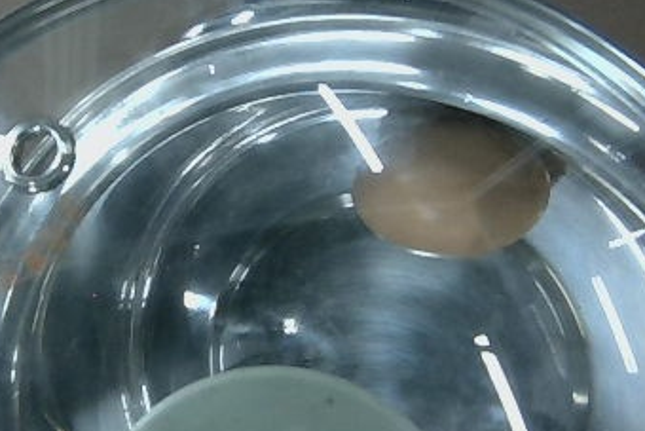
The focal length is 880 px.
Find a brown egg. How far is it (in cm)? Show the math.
Position in the image: (461, 185)
Opposite edges: (353, 186), (551, 186)
Size in pixels = 551 - 353 = 198 px
Actual size: about 4.9 cm
Distance = focal length * actual size / size in pixels = 880 * 4.9 / 198 = 21.8 cm
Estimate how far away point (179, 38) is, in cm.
21.0
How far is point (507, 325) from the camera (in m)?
0.243
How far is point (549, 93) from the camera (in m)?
0.192
